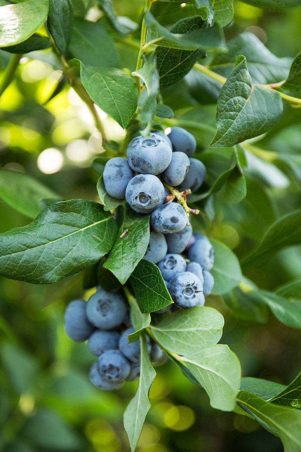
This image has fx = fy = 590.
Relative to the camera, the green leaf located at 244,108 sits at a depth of 213 millimeters.
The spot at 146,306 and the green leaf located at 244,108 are 79 millimeters apart.
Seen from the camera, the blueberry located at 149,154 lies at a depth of 207 millimeters.
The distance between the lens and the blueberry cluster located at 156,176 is 219 millimeters.
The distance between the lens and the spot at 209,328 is 214 millimeters.
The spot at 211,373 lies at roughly 205 millimeters from the camera.
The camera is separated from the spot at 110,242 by 218 millimeters.
